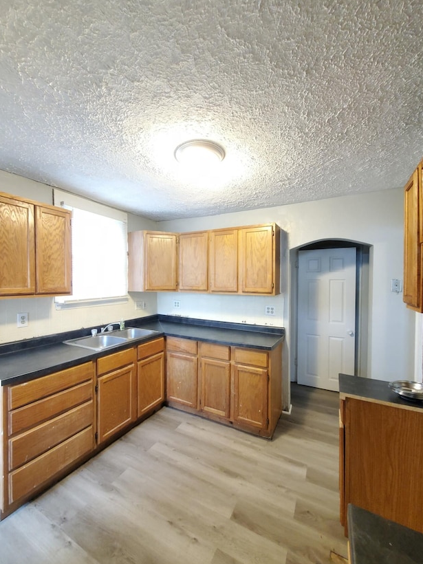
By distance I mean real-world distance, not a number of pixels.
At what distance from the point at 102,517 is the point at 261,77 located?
267cm

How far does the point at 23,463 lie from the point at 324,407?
2.98 m

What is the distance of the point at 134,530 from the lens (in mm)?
1448

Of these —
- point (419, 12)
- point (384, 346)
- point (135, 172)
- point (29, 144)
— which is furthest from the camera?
point (384, 346)

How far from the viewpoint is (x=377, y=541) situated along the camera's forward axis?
0.63 m

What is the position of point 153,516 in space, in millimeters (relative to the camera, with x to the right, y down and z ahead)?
(-384, 1546, 1536)

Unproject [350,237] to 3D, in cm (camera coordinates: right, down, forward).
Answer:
(151, -48, 245)

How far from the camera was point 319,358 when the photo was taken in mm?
3372

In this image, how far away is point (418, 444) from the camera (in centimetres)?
126

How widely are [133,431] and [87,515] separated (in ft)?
2.87

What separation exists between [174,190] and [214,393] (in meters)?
2.22

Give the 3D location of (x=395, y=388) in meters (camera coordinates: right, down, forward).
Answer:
(1.11, 0.64, 1.37)

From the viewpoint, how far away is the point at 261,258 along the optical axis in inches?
99.4

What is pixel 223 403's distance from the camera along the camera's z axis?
2.50m

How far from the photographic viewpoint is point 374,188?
2.26m

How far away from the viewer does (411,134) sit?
1.39 m

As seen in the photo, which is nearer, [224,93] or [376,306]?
[224,93]

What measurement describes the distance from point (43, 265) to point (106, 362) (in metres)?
1.02

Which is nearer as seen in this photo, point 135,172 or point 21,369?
point 21,369

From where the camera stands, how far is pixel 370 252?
97.7 inches

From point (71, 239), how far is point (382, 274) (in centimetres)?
311

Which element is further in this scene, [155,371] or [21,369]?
[155,371]

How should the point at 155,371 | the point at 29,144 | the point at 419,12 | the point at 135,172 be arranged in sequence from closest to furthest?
the point at 419,12, the point at 29,144, the point at 135,172, the point at 155,371
